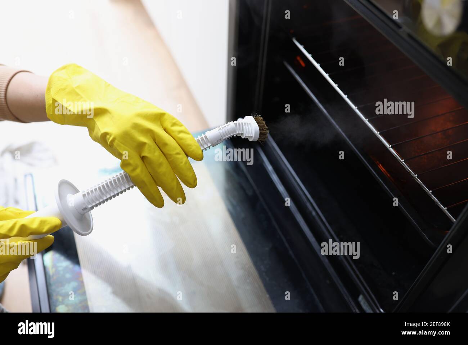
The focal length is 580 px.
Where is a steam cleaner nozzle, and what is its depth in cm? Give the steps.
Location: (121, 182)
Edge pixels: (12, 240), (261, 120)
Span in pixels = √((261 − 12)² + (240 − 120)²) = 276 px
True span ≈ 32.6 cm
Depth = focal length × true span ÷ span in pixels = 580 × 32.6 ÷ 276 = 68.5 cm
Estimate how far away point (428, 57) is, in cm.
54.4
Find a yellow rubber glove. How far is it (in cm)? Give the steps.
Location: (126, 132)
Edge pixels: (52, 74), (196, 184)
Span in pixels = √((196 − 52)² + (184 − 74)²) = 181 px
True span ≈ 22.1 cm
Depth = focal length × true span ÷ span in pixels = 580 × 22.1 ÷ 181 = 70.8 cm
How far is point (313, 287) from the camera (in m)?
0.793
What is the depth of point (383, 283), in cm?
73.5
